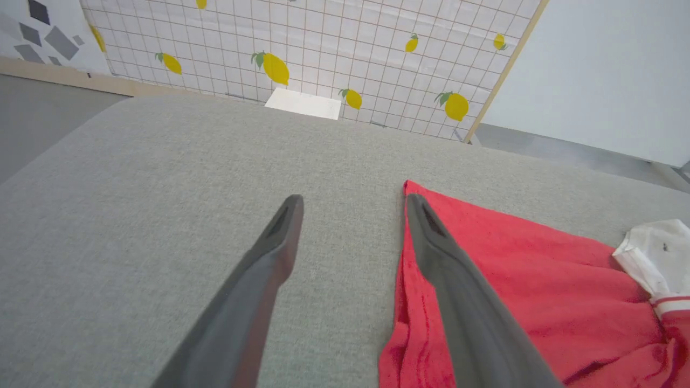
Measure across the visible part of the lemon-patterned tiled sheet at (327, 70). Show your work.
Physical size ≈ 125.4 cm
Opposite edges: (111, 70), (503, 70)
Size in the image = 503 - 111 = 392 px
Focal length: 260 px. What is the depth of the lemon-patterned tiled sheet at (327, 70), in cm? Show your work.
Distance = focal length · physical size / size in the image = 260 · 125.4 / 392 = 83.2 cm
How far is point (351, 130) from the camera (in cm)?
36.8
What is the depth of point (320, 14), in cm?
69.9
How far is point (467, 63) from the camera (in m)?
0.762
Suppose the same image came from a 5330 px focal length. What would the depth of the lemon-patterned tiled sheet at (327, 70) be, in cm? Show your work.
Distance = focal length · physical size / size in the image = 5330 · 125.4 / 392 = 1705.1 cm
